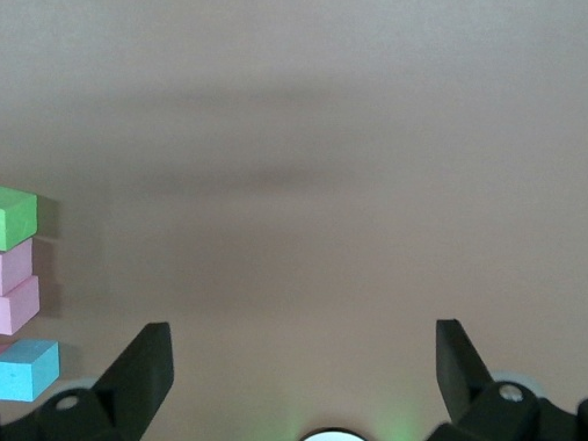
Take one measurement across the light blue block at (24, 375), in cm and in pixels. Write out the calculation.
Physical span ≈ 8.5 cm
Opposite edges: (24, 340), (24, 400)
Span in pixels = 400 − 340 = 60 px
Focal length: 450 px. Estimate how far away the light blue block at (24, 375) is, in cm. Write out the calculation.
Distance = focal length × physical span ÷ span in pixels = 450 × 8.5 ÷ 60 = 63.8 cm
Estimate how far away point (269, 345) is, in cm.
68.1
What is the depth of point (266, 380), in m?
0.70
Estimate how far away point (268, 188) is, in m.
0.61
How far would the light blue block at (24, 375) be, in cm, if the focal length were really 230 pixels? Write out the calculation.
Distance = focal length × physical span ÷ span in pixels = 230 × 8.5 ÷ 60 = 32.6 cm
